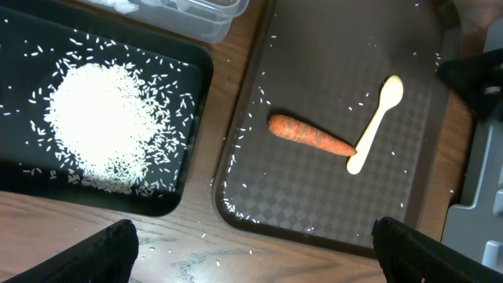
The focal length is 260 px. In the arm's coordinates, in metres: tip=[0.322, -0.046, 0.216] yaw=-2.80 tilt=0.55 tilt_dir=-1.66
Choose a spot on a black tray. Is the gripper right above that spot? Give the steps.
Black tray: pixel (51, 20)
Where the gripper would land: (207, 176)
Offset right in the image ≈ -0.171 m
Offset up in the image ≈ 0.171 m
Image right, in the arm's axes = (cos(yaw), sin(yaw)) = (cos(-2.80), sin(-2.80)) = (-0.942, -0.335)
Image up, in the arm's axes = (-sin(yaw), cos(yaw)) = (0.335, -0.942)
Move = offset right × image right + offset up × image up = -0.171 × (-0.942, -0.335) + 0.171 × (0.335, -0.942) = (0.218, -0.104) m
Target = tip + move = (0.322, -0.046) + (0.218, -0.104) = (0.540, -0.150) m
Length of the move = √(0.218² + (-0.104)²) = 0.242 m
Lined up (within 0.02 m)? 0.242 ≥ 0.02, so no
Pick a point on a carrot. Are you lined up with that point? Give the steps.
Carrot: pixel (292, 130)
Where the gripper would land: (207, 176)
Offset right in the image ≈ 0.099 m
Offset up in the image ≈ 0.057 m
Image right, in the arm's axes = (cos(yaw), sin(yaw)) = (cos(-2.80), sin(-2.80)) = (-0.942, -0.335)
Image up, in the arm's axes = (-sin(yaw), cos(yaw)) = (0.335, -0.942)
Move = offset right × image right + offset up × image up = 0.099 × (-0.942, -0.335) + 0.057 × (0.335, -0.942) = (-0.074, -0.087) m
Target = tip + move = (0.322, -0.046) + (-0.074, -0.087) = (0.248, -0.133) m
Length of the move = √((-0.074)² + (-0.087)²) = 0.114 m
Lined up (within 0.02 m)? 0.114 ≥ 0.02, so no
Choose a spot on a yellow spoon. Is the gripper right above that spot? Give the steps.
Yellow spoon: pixel (391, 91)
Where the gripper would land: (207, 176)
Offset right in the image ≈ 0.262 m
Offset up in the image ≈ 0.120 m
Image right, in the arm's axes = (cos(yaw), sin(yaw)) = (cos(-2.80), sin(-2.80)) = (-0.942, -0.335)
Image up, in the arm's axes = (-sin(yaw), cos(yaw)) = (0.335, -0.942)
Move = offset right × image right + offset up × image up = 0.262 × (-0.942, -0.335) + 0.120 × (0.335, -0.942) = (-0.207, -0.201) m
Target = tip + move = (0.322, -0.046) + (-0.207, -0.201) = (0.115, -0.247) m
Length of the move = √((-0.207)² + (-0.201)²) = 0.289 m
Lined up (within 0.02 m)? 0.289 ≥ 0.02, so no
